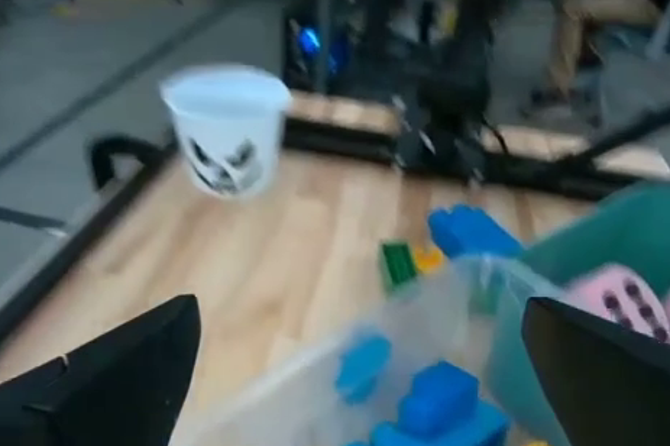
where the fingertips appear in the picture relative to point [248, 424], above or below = above
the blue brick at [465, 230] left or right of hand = right
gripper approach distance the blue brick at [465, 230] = 40.2 centimeters
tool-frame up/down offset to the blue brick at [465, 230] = 11.7 centimeters down
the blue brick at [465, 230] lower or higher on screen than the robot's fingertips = higher
